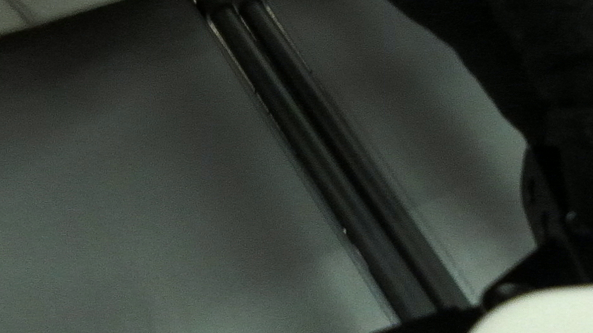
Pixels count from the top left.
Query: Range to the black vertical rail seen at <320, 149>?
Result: 0.44 m
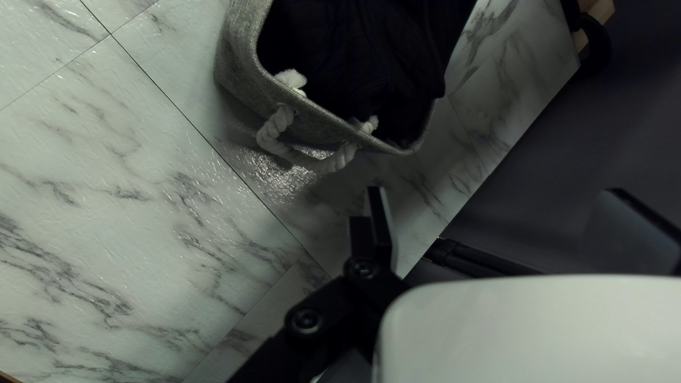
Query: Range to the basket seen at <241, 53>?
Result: 0.30 m
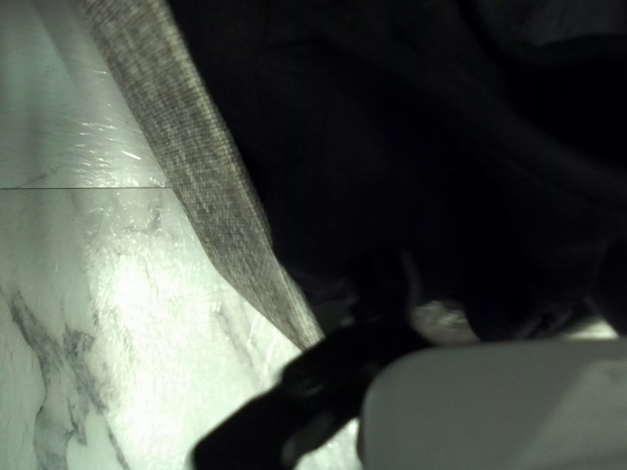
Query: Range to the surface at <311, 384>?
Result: 0.09 m
